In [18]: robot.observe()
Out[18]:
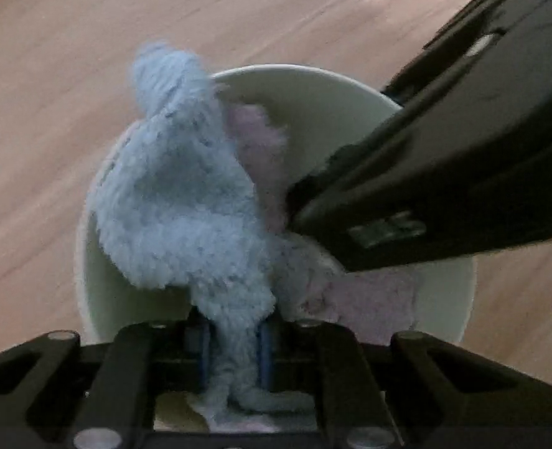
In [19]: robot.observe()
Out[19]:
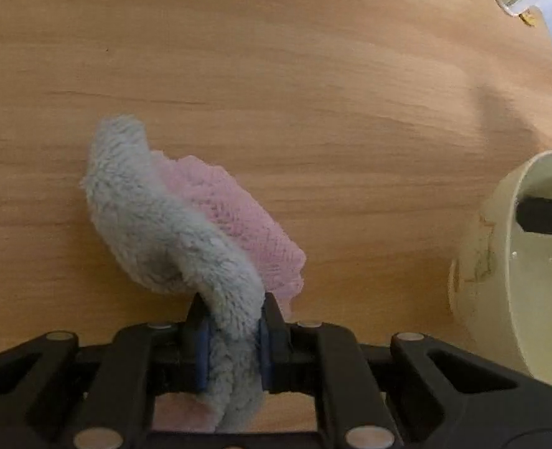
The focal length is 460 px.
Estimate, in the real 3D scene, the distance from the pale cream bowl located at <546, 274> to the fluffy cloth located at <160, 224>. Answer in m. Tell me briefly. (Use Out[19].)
They're about 0.241 meters apart.
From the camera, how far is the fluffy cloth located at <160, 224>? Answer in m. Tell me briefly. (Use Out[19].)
0.123 meters or so.
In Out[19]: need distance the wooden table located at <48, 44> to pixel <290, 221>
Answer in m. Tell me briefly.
It's about 0.144 meters.
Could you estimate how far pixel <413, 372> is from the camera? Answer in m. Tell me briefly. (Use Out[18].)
It's roughly 0.083 meters from the lens.
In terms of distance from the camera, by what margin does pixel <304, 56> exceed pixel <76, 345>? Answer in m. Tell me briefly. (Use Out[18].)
It's 0.122 meters deeper.
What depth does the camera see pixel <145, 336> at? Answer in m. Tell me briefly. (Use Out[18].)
Pixel <145, 336> sits about 0.094 meters away.
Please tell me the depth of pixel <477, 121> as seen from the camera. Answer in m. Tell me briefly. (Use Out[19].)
Depth: 0.329 meters.
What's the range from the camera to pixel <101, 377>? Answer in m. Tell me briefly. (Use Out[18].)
I'd estimate 0.075 meters.
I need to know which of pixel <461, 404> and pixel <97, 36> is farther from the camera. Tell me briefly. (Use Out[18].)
It would be pixel <97, 36>.
